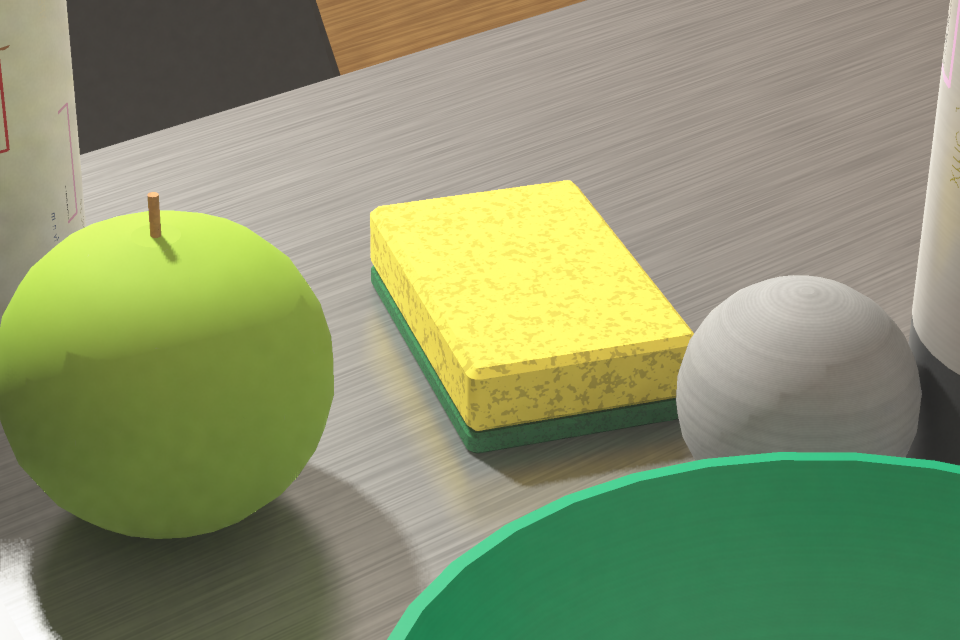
The sponge at pixel (527, 315): less than 400 mm from camera? Reply YES or NO.
Answer:
NO
Let me know the depth of the ball at pixel (798, 374). Report lengths in mm.
Answer:
502
How far does the ball at pixel (798, 374) sit from the sponge at pixel (527, 315)? Report lengths in mm.
Answer:
91
Pixel (74, 35) is how far from pixel (414, 445)? Report lengths in mm.
Answer:
1026
Estimate the real-world distance between pixel (99, 56) and pixel (61, 33). Report lengths in mm.
Answer:
943
By how much does the camera's distance to pixel (99, 56) exceed its distance to pixel (299, 359)? Report lengths in mm.
Answer:
998
What is the depth value of pixel (61, 33)? Report lengths in mm.
Answer:
573
Quick one: depth of pixel (414, 445)? Report lengths in mm.
Answer:
561
